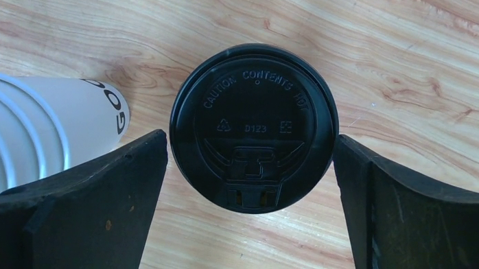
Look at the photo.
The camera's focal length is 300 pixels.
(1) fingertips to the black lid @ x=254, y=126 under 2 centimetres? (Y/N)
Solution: Y
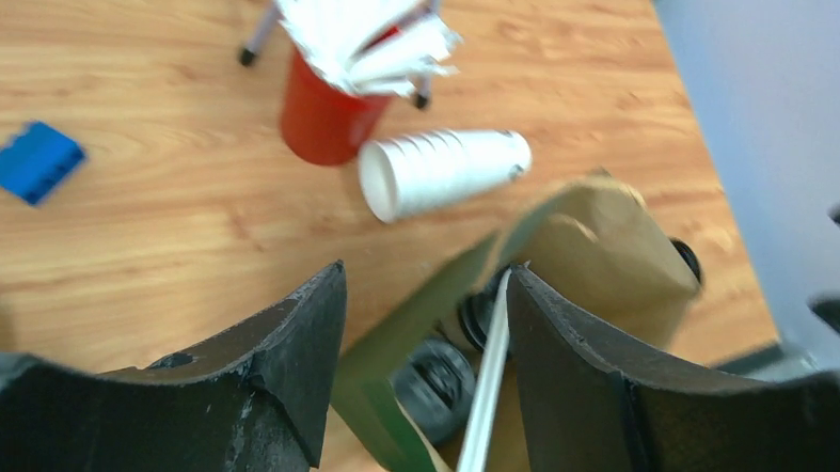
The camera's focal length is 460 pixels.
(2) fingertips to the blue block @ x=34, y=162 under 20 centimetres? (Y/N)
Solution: N
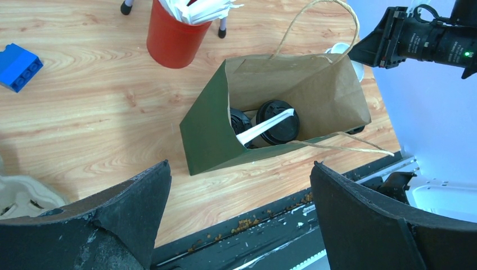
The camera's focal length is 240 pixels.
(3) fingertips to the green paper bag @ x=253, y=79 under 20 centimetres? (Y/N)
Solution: N
